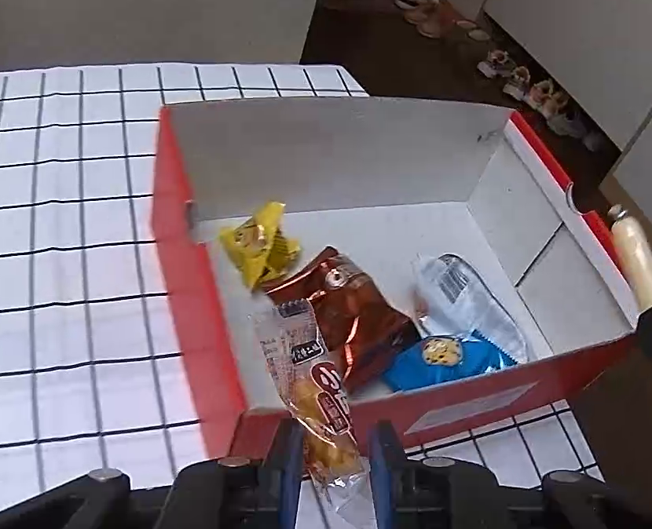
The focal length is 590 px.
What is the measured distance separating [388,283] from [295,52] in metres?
1.106

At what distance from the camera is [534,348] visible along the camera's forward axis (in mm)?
432

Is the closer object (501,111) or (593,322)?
(593,322)

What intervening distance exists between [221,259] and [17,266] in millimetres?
146

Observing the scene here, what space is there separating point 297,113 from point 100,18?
967mm

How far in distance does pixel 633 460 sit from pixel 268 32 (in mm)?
1394

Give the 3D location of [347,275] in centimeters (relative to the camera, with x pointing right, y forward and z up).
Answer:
(1.3, 36.0, -0.7)

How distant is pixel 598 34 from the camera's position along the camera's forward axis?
1.891m

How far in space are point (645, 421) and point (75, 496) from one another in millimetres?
1630

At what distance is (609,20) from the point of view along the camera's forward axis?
1.825 meters

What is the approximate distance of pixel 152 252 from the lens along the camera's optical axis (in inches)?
15.91

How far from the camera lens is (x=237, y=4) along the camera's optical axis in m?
1.229

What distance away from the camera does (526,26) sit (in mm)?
2214

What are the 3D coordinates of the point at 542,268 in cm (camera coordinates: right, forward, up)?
(16.8, 43.6, -0.2)

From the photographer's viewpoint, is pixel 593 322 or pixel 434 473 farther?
pixel 593 322

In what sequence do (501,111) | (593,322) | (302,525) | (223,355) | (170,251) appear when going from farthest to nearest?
1. (501,111)
2. (593,322)
3. (170,251)
4. (302,525)
5. (223,355)

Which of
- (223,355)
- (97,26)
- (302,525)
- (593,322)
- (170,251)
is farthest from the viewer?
(97,26)

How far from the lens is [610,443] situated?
1.310m

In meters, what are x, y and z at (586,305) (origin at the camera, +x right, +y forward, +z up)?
(0.188, 0.396, -0.028)

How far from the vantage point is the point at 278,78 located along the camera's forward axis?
582mm

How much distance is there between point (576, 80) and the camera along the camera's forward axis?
203.5cm

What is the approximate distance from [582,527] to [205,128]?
0.338 m
